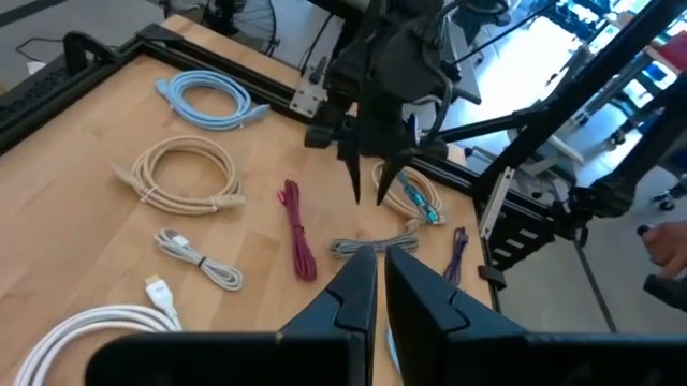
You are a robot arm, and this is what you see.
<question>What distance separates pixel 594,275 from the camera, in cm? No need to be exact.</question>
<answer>242 cm.</answer>
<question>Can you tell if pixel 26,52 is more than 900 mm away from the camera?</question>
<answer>Yes.</answer>
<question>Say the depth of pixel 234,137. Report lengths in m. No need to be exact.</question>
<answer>0.60 m.</answer>
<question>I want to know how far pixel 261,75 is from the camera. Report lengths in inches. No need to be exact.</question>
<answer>28 in.</answer>
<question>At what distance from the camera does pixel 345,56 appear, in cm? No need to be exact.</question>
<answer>62 cm.</answer>
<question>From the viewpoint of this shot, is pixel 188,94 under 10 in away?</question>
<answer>No.</answer>
